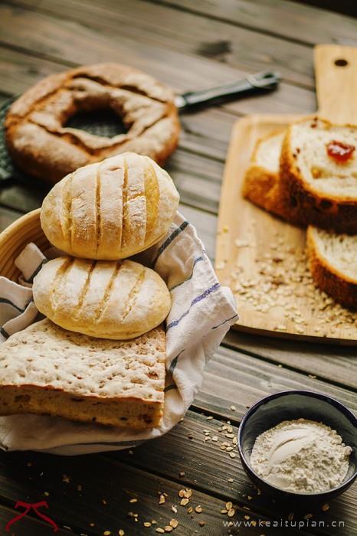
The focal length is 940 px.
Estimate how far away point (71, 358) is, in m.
0.878
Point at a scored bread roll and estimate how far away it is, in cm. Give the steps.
Position in the image: (109, 207)
Endpoints: (42, 227), (175, 189)
Apparent size = √((175 − 42)² + (227 − 189)²) = 138 px
Real size ≈ 13.9 cm
Distance from the camera = focal length × real size ÷ apparent size = 940 × 13.9 ÷ 138 = 94.7 cm
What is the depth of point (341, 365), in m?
1.045
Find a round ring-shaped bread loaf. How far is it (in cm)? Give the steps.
Position in the image: (90, 94)
Endpoints: (5, 134), (174, 103)
Apparent size = √((174 − 5)² + (134 − 103)²) = 172 px
Real size ≈ 22.2 cm
Distance from the camera = focal length × real size ÷ apparent size = 940 × 22.2 ÷ 172 = 121.3 cm
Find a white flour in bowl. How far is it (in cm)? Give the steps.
Position in the image: (301, 456)
Endpoints: (251, 452), (348, 461)
Apparent size = √((348 − 251)² + (461 − 452)²) = 97 px
Real size ≈ 9.1 cm
Distance from the camera = focal length × real size ÷ apparent size = 940 × 9.1 ÷ 97 = 88.2 cm
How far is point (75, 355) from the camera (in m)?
0.883
